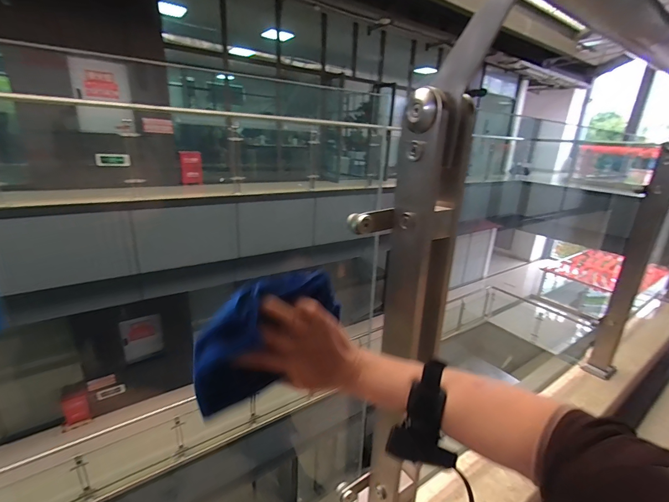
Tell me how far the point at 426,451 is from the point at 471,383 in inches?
3.42

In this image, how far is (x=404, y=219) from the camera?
424 mm

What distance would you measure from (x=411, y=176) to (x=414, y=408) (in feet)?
0.873

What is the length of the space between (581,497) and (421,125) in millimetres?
371

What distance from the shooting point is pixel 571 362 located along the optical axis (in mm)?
1340

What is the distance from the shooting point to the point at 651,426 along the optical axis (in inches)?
53.07

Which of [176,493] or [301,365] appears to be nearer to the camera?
[301,365]

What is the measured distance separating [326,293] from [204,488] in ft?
3.156

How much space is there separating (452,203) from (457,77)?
0.146 metres

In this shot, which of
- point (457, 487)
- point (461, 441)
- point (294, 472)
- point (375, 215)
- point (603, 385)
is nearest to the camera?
point (461, 441)

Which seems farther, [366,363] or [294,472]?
[294,472]

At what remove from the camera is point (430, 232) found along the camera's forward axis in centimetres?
40.8

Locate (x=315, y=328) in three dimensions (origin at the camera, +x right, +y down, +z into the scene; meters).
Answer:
(-0.021, 0.087, 0.367)

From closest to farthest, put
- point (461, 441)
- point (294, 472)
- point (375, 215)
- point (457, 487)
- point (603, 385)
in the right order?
point (461, 441) < point (375, 215) < point (457, 487) < point (294, 472) < point (603, 385)

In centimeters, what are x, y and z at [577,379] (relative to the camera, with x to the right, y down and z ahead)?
(95.2, 50.2, 128.9)

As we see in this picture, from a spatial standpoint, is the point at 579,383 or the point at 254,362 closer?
the point at 254,362

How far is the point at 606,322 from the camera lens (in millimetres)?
1244

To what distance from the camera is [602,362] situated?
1.285m

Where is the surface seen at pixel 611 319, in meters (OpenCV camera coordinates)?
(1.040, 0.257, 1.237)

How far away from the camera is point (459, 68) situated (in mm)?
360

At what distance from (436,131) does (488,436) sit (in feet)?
1.054

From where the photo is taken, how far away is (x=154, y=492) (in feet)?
2.972

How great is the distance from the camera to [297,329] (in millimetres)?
360
